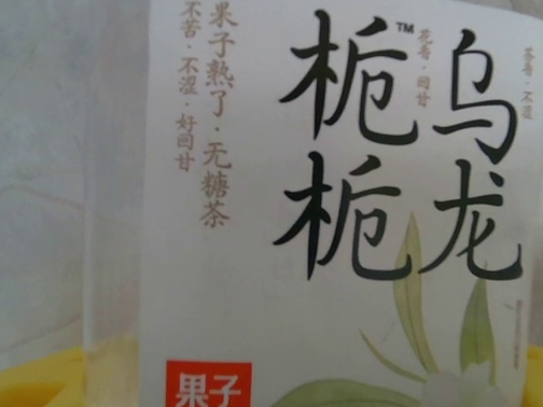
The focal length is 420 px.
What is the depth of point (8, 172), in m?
0.091
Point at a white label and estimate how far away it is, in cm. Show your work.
Pixel: (345, 132)
Edges: (145, 210), (530, 223)
Span in the image = sqrt((530 - 145)**2 + (223 - 210)**2) = 385 px
Real span ~ 5.3 cm
Distance = focal length * real span / span in the image = 420 * 5.3 / 385 = 5.8 cm
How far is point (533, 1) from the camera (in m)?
0.104
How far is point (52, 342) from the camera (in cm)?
9.6
